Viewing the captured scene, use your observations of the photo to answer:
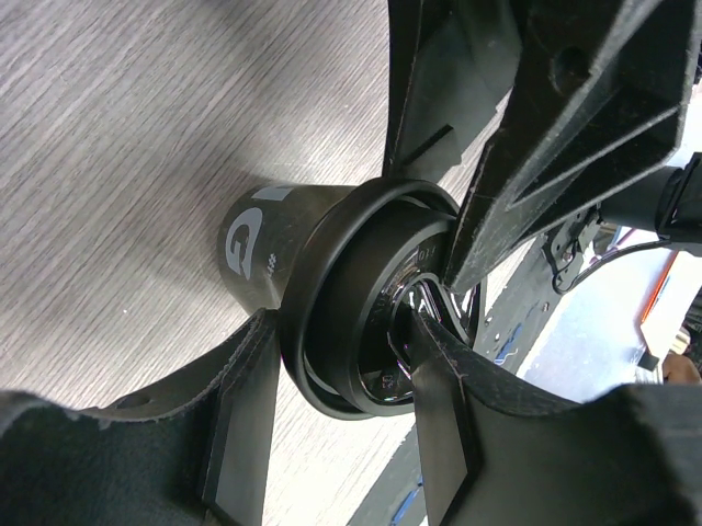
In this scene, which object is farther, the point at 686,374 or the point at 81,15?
the point at 686,374

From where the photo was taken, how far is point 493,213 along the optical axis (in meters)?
0.12

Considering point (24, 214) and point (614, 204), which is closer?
point (24, 214)

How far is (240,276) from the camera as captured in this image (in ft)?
0.56

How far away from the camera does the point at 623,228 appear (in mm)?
497

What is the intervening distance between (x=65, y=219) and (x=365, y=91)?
0.15 m

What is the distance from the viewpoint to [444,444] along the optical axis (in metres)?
0.09

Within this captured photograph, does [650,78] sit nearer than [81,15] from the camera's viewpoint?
Yes

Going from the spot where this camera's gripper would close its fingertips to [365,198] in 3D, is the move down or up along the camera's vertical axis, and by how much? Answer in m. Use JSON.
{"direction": "up", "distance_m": 0.037}

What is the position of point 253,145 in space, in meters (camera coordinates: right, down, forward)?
(-0.046, -0.056, 0.200)

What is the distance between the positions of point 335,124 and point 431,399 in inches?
6.45

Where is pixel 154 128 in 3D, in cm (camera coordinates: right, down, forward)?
(-7.9, -5.5, 17.2)

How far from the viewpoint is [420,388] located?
0.377 ft

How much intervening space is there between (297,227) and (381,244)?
0.111ft

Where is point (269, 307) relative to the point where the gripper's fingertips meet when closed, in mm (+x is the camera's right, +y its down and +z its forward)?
(-26, -3, 5)

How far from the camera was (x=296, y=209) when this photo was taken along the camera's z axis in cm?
14.9

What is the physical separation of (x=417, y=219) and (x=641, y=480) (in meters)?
0.10

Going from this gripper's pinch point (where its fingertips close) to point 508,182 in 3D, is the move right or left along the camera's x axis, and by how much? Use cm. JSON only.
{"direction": "right", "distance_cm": 4.4}

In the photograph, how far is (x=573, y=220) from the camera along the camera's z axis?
413mm

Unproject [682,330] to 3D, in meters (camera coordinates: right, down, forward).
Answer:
(2.534, 0.499, 3.262)

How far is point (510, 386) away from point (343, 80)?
0.608 feet

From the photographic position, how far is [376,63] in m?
0.23

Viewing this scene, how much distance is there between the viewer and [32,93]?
145mm

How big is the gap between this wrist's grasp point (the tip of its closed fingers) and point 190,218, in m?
0.09

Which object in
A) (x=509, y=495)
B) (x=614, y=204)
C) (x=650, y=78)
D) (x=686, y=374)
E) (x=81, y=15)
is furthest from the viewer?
(x=686, y=374)

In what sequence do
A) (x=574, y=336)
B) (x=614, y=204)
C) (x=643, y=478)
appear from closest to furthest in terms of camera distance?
(x=643, y=478) < (x=614, y=204) < (x=574, y=336)

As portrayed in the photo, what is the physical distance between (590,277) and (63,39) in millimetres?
524
